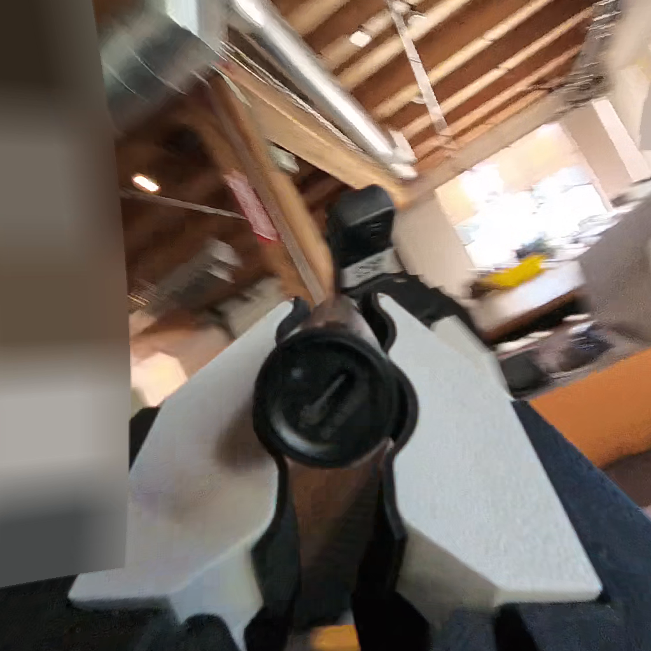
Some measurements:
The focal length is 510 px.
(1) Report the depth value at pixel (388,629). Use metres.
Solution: It's about 0.335 m away.
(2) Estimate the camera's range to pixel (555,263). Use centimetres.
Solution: 304.9 cm, roughly.
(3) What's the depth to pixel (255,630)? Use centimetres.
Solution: I'd estimate 47.3 cm.
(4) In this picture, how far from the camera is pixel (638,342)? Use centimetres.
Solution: Maybe 51.9 cm.
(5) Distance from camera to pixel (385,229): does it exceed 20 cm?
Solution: yes
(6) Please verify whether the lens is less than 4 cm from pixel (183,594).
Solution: no
